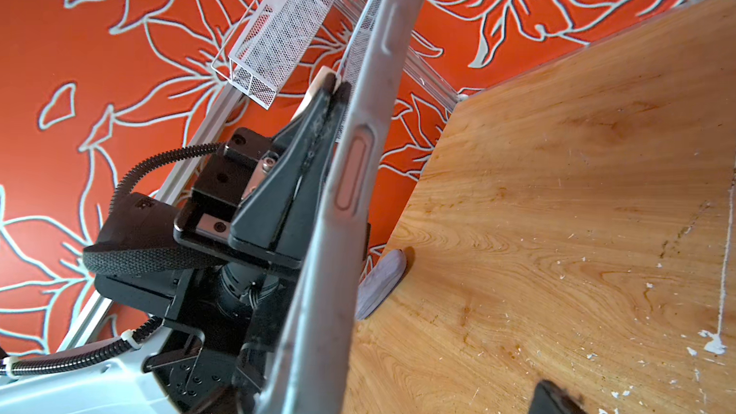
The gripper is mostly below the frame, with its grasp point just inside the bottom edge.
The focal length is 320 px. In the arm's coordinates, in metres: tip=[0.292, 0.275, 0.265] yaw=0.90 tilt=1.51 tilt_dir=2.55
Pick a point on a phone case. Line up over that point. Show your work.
Phone case: at (364, 158)
Where the gripper would land: below the picture
Gap right in the picture ≈ 0.049 m
Gap up in the picture ≈ 0.014 m
Picture right, in the arm's axes = (cos(yaw), sin(yaw)) = (cos(0.90), sin(0.90)) = (0.622, 0.783)
Picture up, in the arm's axes = (-sin(yaw), cos(yaw)) = (-0.783, 0.622)
Move = gap right * picture right + gap up * picture up = 0.049 * (0.622, 0.783) + 0.014 * (-0.783, 0.622) = (0.020, 0.047) m
Target = tip + move = (0.292, 0.275) + (0.020, 0.047) = (0.312, 0.322) m
Distance to move = sqrt(0.020^2 + 0.047^2) = 0.051 m
Lined up already (within 0.02 m)? 0.051 >= 0.02, so no
